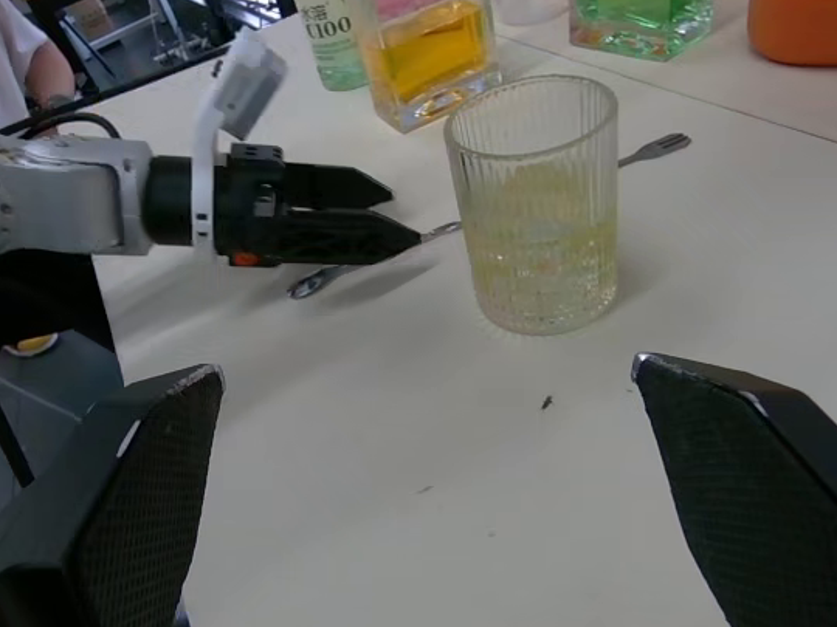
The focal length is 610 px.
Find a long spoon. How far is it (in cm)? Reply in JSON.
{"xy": [448, 229], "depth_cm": 35.8}
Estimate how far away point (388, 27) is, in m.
0.418
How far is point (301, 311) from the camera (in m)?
0.340
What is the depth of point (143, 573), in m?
0.071
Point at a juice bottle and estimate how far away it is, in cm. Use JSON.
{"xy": [324, 20], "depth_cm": 50.8}
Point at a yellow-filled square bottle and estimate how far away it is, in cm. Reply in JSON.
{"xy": [425, 37], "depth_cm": 42.6}
